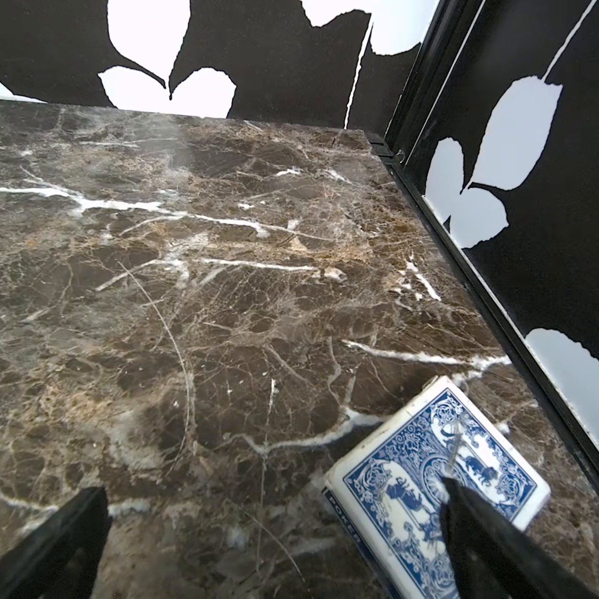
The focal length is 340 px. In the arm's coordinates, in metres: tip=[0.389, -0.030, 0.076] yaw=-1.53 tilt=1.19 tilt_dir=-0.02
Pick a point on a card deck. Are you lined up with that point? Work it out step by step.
Card deck: pixel (420, 441)
Going straight down, the gripper lands at: (251, 542)
Offset right in the picture: about 0.080 m
Offset up in the picture: about 0.039 m
Picture right, in the arm's axes = (cos(yaw), sin(yaw)) = (cos(-1.53), sin(-1.53)) = (0.041, -0.999)
Picture up, in the arm's axes = (-sin(yaw), cos(yaw)) = (0.999, 0.041)
Move = offset right * picture right + offset up * picture up = 0.080 * (0.041, -0.999) + 0.039 * (0.999, 0.041) = (0.042, -0.078) m
Goal = tip + move = (0.389, -0.030) + (0.042, -0.078) = (0.431, -0.108) m
Length of the move = sqrt(0.042^2 + (-0.078)^2) = 0.089 m
Lined up (within 0.02 m)? 0.089 >= 0.02, so no
